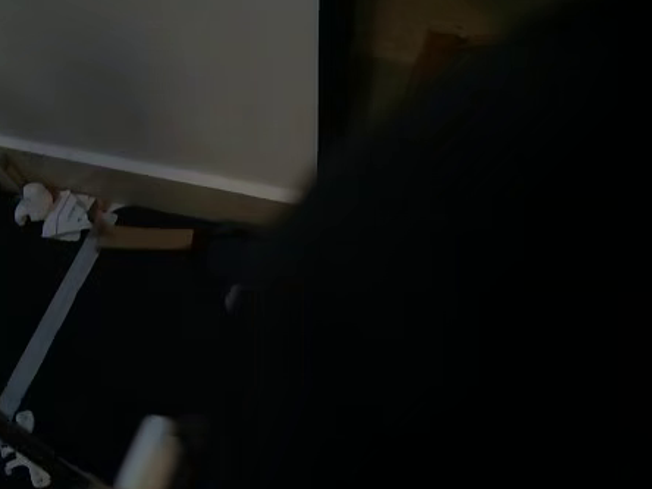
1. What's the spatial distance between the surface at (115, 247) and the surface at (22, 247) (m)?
0.129 m
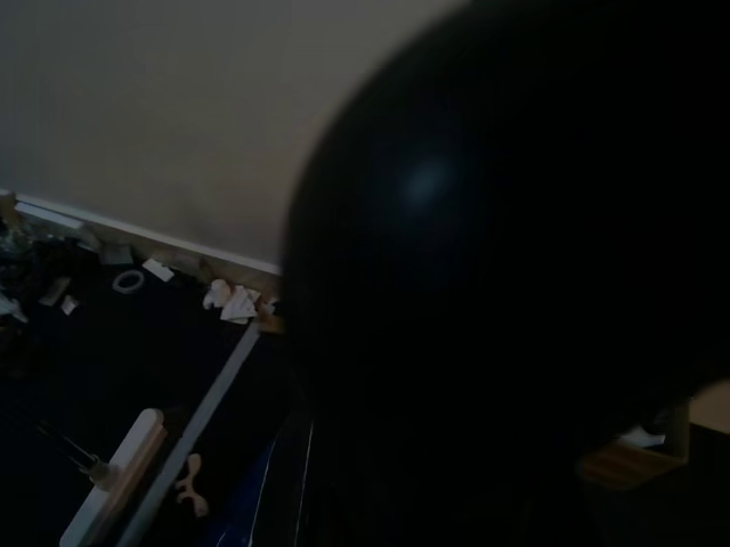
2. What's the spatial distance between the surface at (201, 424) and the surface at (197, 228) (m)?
0.336 m
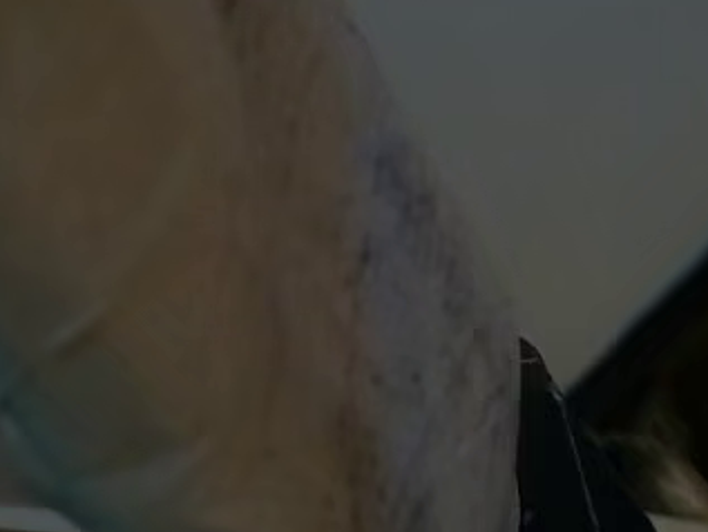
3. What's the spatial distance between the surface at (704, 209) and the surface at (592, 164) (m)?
0.062 m
